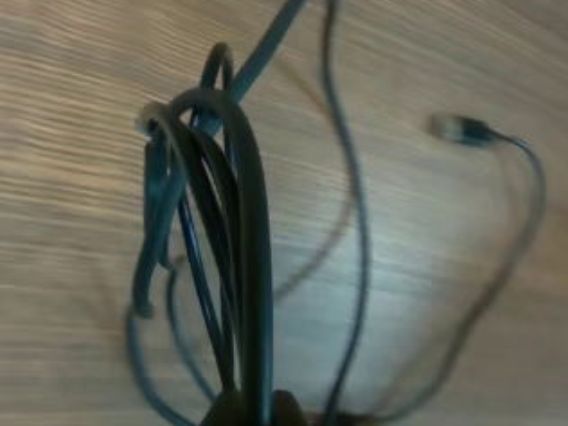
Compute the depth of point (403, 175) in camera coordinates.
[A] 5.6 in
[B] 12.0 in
[B]
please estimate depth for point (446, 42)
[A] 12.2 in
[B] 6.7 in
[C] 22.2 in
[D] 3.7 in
[A]
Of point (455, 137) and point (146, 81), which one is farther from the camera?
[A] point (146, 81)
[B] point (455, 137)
[B]
